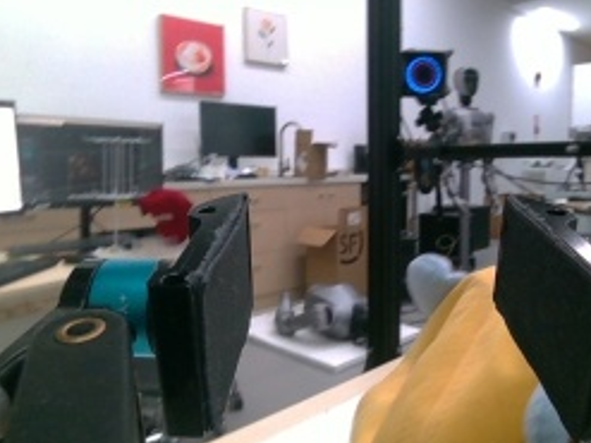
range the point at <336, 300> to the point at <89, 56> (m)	2.17
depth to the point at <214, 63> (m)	3.90
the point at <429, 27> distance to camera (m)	5.31
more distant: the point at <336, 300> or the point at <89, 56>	point at <89, 56>
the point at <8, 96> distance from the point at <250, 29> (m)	1.85
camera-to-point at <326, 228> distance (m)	3.55
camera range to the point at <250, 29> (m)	4.10
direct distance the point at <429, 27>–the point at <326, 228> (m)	2.97
